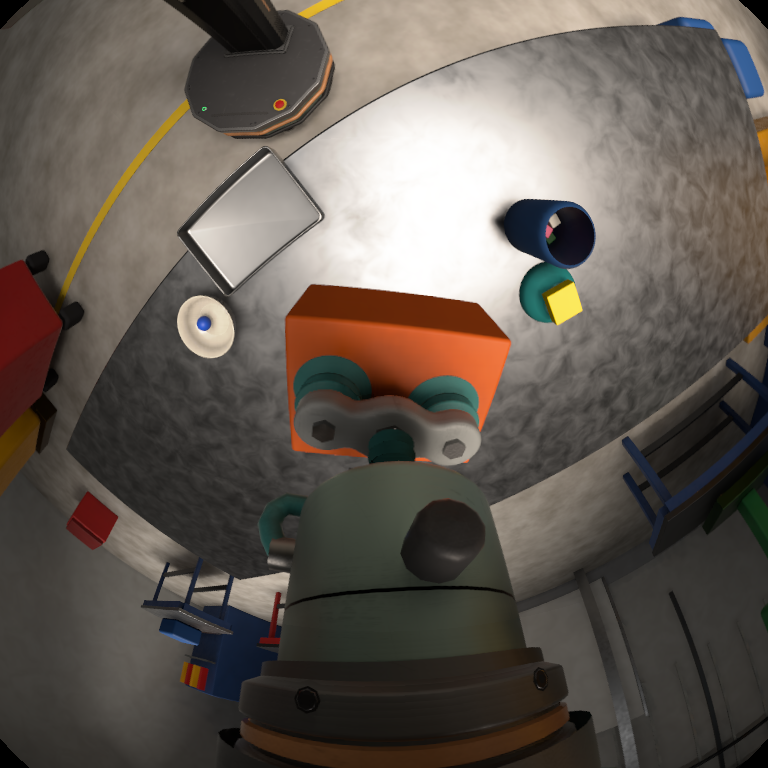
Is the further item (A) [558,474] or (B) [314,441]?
(A) [558,474]

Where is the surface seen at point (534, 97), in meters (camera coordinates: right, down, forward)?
(0.255, -0.486, 0.332)

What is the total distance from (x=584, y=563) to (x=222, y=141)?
5.539 meters

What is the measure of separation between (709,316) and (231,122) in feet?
5.416

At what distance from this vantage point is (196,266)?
0.487m

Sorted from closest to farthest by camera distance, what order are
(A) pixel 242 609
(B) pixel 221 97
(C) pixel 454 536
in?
(C) pixel 454 536, (B) pixel 221 97, (A) pixel 242 609

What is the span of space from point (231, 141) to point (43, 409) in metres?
2.715

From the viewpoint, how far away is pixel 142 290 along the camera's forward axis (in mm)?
1303

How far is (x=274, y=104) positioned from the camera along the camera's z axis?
734 mm

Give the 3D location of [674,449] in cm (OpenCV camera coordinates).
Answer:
(285.3, 64.3, 211.5)

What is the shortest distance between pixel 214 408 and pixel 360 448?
67.0 centimetres

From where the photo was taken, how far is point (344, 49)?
77.0 cm

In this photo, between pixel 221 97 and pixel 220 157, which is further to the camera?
pixel 220 157

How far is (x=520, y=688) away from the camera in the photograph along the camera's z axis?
0.081 feet

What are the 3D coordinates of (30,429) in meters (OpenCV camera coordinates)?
(-2.991, 0.385, 1.420)

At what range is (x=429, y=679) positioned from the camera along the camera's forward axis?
2.8 centimetres

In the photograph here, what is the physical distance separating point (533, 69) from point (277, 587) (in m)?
4.537

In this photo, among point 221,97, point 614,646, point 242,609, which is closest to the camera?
point 221,97

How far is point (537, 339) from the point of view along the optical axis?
58.3 centimetres

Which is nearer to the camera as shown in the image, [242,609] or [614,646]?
[614,646]

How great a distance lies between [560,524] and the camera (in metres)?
2.557

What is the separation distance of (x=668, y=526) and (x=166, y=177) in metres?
3.468

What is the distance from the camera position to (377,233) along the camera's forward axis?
0.477 metres
